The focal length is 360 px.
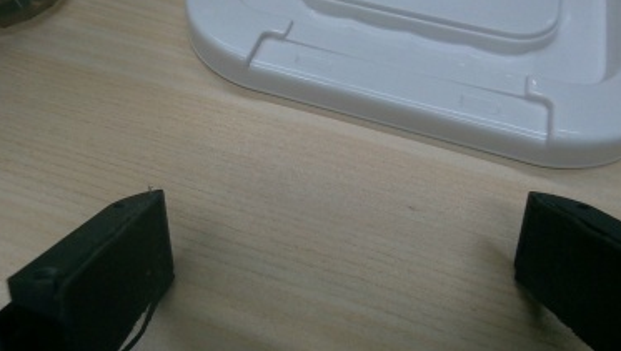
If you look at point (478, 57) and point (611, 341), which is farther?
point (478, 57)

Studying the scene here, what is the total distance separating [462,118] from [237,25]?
0.256 ft

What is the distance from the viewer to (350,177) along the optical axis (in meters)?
0.109

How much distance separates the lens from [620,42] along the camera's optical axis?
0.393ft

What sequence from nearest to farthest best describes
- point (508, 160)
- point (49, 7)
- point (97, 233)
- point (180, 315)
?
point (97, 233) → point (180, 315) → point (508, 160) → point (49, 7)

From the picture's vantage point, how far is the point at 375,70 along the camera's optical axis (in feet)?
0.375

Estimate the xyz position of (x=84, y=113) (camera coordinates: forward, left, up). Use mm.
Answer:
(120, 75, 21)

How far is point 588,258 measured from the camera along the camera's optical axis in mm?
65

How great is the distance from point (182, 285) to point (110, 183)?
0.130 feet

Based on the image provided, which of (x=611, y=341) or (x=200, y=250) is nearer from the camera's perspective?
(x=611, y=341)

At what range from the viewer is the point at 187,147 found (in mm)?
114

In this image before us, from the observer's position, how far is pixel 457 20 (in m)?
0.123

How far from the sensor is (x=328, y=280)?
9.5 centimetres

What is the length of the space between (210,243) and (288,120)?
46 millimetres

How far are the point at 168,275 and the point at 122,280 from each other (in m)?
0.021

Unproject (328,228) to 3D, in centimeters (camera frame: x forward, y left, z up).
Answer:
(10.1, -0.5, -1.5)

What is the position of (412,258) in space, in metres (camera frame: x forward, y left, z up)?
(0.098, -0.027, -0.023)

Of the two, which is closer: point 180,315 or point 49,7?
point 180,315

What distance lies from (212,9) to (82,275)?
0.101 meters

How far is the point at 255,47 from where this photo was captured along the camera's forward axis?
0.118 meters

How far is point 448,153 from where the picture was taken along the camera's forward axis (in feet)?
0.371

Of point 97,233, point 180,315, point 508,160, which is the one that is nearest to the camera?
point 97,233

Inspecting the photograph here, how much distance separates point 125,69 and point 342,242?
9.9cm
